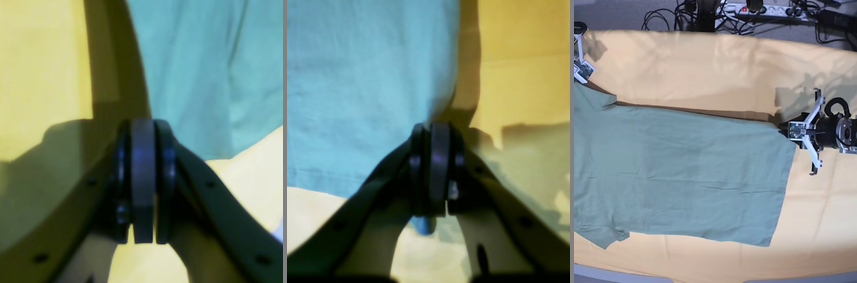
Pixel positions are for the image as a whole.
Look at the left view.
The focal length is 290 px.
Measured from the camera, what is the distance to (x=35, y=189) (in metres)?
0.148

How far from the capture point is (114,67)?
0.456 ft

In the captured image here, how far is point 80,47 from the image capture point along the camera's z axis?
0.132 metres

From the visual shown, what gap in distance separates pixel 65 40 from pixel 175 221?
0.090 meters

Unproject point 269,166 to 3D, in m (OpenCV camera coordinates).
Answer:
(0.119, 0.023, 0.269)

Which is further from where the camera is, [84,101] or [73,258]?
[84,101]

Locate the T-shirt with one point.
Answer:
(242, 51)

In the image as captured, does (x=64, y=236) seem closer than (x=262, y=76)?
Yes

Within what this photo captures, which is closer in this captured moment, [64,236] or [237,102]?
[64,236]

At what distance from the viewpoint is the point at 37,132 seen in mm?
138

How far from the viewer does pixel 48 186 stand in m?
0.149

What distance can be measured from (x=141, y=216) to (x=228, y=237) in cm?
3.7

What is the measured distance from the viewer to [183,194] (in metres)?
0.084

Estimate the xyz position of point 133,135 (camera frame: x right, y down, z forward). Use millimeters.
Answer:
(-2, -2, 99)

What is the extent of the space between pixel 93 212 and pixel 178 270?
0.206 m

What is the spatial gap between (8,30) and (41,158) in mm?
58

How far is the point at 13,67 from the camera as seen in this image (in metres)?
0.123

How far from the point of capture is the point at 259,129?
0.231 m
